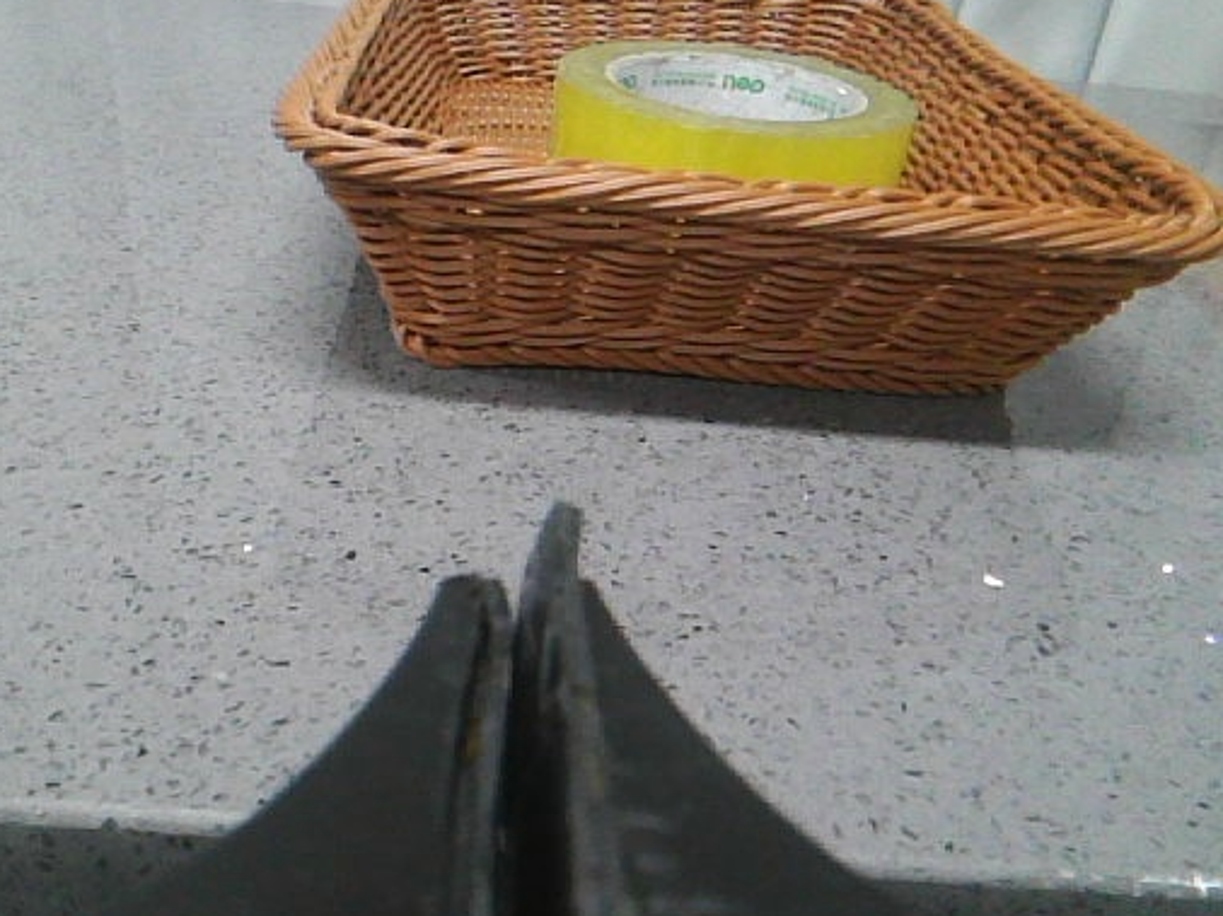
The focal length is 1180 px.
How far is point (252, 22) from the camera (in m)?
0.674
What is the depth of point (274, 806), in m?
0.075
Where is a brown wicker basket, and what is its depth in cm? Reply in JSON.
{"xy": [1028, 216], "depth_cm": 27.1}
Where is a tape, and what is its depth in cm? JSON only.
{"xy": [605, 107], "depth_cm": 33.5}
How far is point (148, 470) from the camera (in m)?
0.264
